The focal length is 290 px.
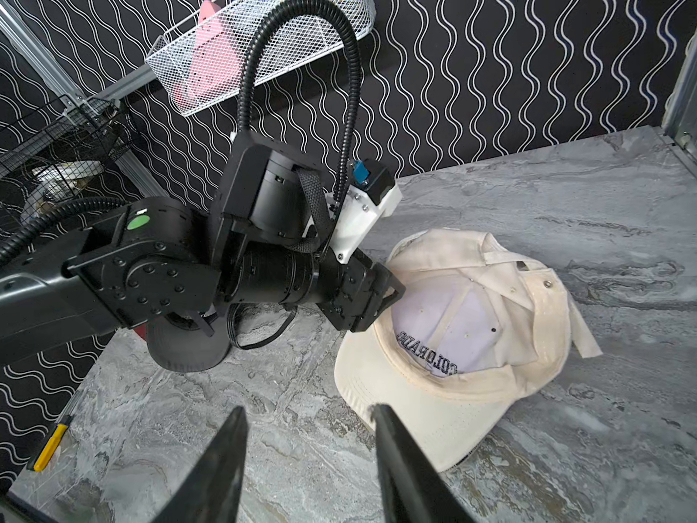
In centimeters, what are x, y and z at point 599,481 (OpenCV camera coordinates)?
(22.9, 19.0, 30.7)

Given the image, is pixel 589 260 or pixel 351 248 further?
pixel 589 260

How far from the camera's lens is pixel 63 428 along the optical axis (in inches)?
20.70

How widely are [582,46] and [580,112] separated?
107 mm

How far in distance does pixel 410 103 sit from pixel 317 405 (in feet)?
1.83

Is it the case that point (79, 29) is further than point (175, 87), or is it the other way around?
point (79, 29)

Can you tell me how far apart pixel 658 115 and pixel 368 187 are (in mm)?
636

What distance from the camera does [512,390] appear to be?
292 millimetres

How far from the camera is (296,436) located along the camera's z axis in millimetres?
405

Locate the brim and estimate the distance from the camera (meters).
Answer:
(418, 421), 0.328 meters

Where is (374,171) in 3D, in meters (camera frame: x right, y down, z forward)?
(0.021, -0.074, 0.260)

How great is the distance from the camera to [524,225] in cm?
51.8

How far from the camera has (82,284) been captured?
0.16m

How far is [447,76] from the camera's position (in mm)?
570

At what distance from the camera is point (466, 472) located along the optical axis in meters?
0.34

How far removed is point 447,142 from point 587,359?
0.45 m

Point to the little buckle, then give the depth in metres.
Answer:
(521, 266), 0.333 metres

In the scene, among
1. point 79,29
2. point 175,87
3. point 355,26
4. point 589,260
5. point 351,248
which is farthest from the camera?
point 79,29

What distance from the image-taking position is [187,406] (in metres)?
0.49
